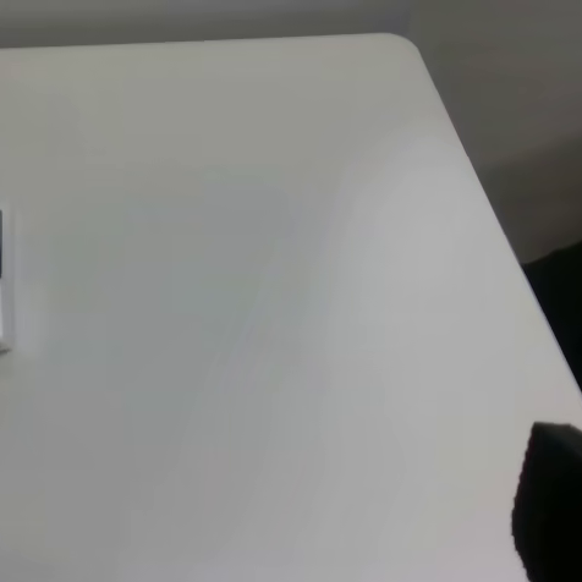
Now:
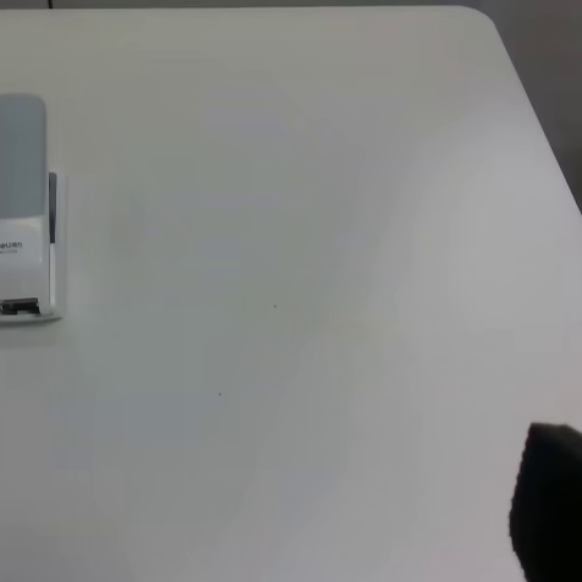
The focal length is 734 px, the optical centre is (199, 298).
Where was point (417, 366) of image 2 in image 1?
[348, 375]
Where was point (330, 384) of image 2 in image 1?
[268, 397]
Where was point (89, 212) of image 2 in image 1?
[34, 245]
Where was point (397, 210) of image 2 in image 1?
[326, 230]
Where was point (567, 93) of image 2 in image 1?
[491, 107]
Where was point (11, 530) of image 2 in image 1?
out of view
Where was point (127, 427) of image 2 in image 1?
[77, 450]
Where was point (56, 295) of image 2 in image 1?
[4, 327]
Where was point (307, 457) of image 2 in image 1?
[248, 468]
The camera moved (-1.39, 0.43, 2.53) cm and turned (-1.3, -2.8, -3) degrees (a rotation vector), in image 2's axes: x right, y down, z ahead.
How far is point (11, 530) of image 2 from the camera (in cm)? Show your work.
In image 1: out of view, so can't triangulate
Depth ≈ 37.8 cm
